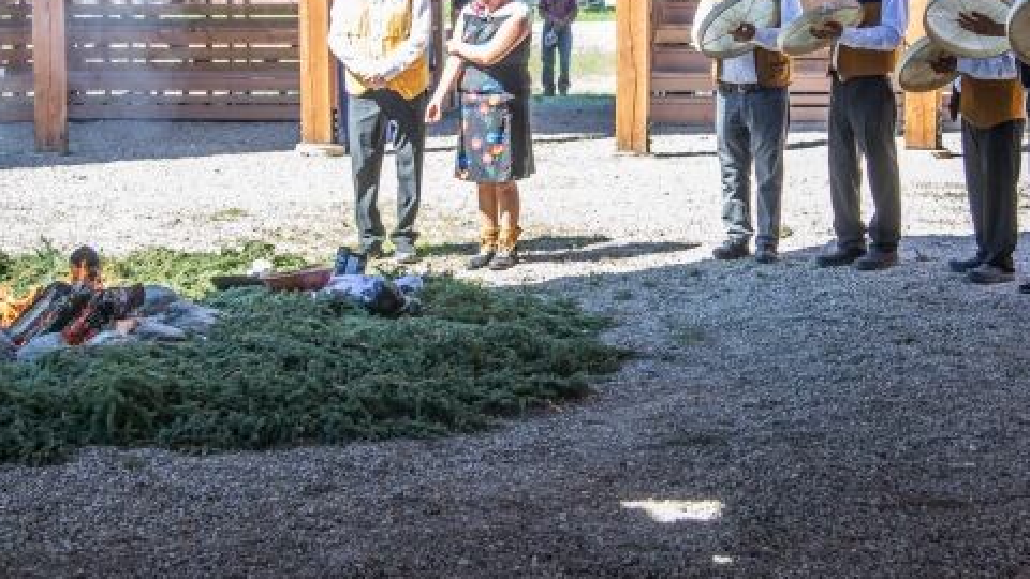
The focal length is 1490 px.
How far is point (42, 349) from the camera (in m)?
5.02
